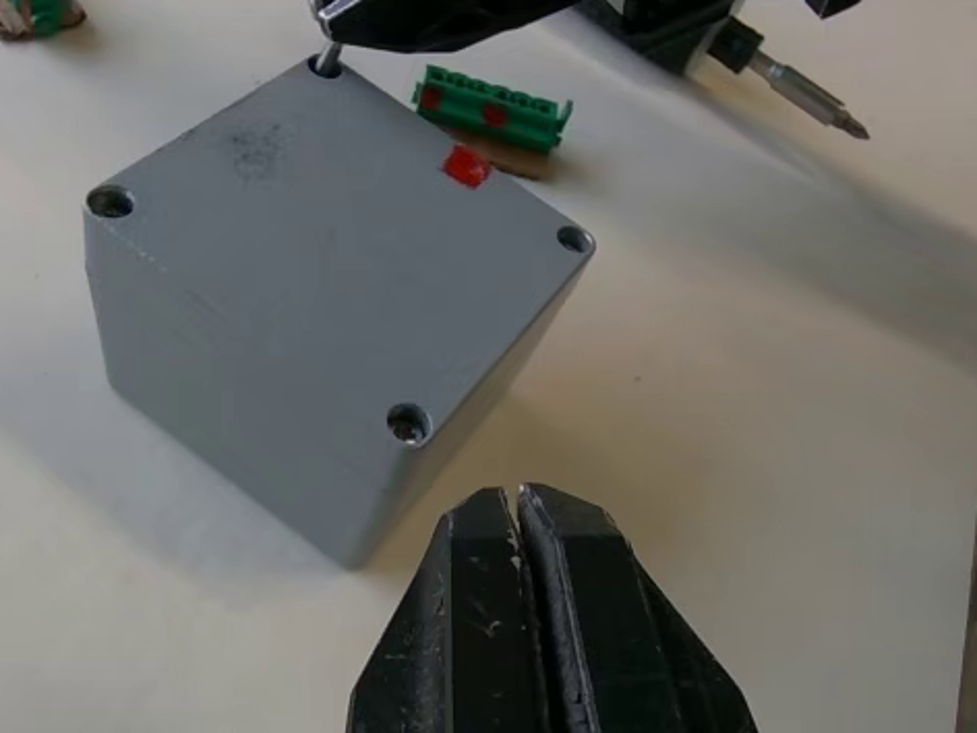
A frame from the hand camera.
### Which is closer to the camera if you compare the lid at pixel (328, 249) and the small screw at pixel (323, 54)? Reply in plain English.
The lid, by the look of it.

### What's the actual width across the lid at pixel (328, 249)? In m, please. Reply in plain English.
0.074 m, roughly.

